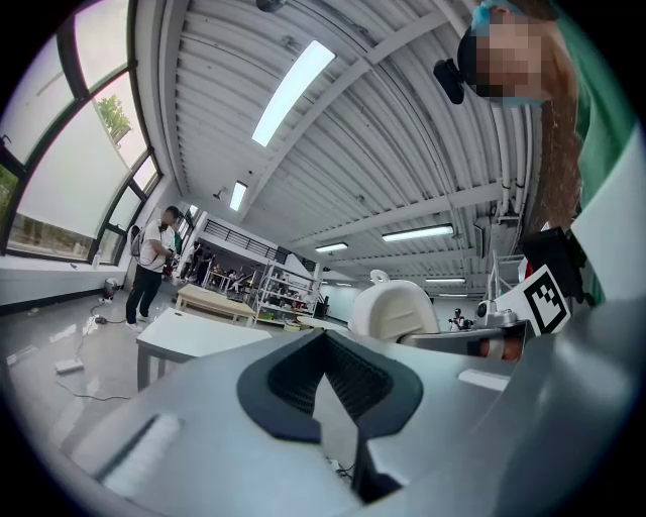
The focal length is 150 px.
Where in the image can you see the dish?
(395, 309)

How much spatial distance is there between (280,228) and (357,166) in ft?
10.43

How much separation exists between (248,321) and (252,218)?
3314 millimetres

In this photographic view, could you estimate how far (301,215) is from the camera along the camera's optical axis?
3.40m

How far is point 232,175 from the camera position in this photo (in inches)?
98.29

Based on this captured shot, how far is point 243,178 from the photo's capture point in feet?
8.30

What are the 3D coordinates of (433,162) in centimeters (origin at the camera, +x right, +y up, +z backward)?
(113.7, 95.2, -118.8)

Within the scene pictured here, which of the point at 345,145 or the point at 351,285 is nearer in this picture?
the point at 345,145

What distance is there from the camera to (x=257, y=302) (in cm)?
413.0

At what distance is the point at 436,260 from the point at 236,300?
15.135 ft

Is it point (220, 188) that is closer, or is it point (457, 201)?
point (457, 201)

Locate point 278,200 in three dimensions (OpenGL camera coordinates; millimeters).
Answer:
(-904, 1177, -3051)

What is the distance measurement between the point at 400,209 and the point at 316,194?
56.95 inches

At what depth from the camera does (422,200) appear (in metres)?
1.97

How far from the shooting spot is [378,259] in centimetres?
451.9

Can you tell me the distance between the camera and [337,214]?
301.0 centimetres

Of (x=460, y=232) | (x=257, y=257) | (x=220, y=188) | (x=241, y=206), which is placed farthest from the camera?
(x=257, y=257)

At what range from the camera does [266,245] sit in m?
5.97
